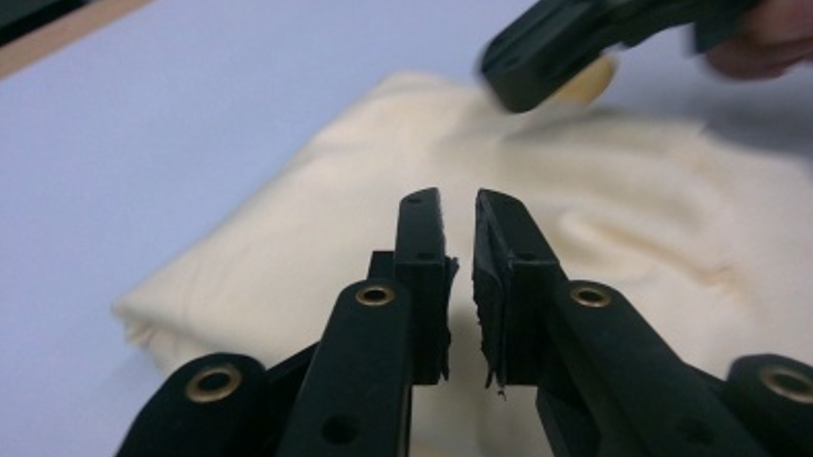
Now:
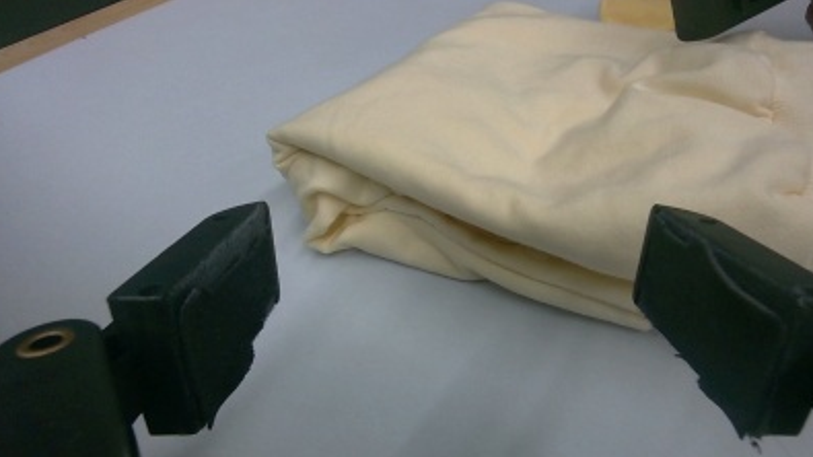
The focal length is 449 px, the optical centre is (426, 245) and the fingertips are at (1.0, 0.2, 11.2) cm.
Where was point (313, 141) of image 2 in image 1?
[166, 317]
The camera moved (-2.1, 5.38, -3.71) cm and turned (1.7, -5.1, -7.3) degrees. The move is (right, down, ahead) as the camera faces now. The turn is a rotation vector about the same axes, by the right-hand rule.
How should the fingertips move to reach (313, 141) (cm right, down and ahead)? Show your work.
In image 1: (166, 317)
Lens distortion: small
Corrected for the turn = (166, 317) rotated by (-1.7, 5.1, 7.3) degrees = (208, 297)
Parallax in y = 297 − 141 = 156 px
Pixels from centre = 297 − 245 = 52 px
Depth = (focal length × move down − pixels from centre × move ahead) ÷ parallax = (449 × 5.38 − 52 × (-3.71)) ÷ 156 = (2415.62 − (-192.92)) ÷ 156 = 2608.54 ÷ 156 = 16.7 cm
Right of the camera = (x − centre x) × depth ÷ focal length = (313 − 426) × 16.7 ÷ 449 = -4.2 cm
Down from the camera = (y − centre y) × depth ÷ focal length = (141 − 245) × 16.7 ÷ 449 = -3.9 cm
Offset = (right, down, depth) − fingertips = (-4.2, -3.9, 16.7) − (1.0, 0.2, 11.2) = (-5.2, -4.1, 5.5) cm
Would closing now pinch that exact spot? no
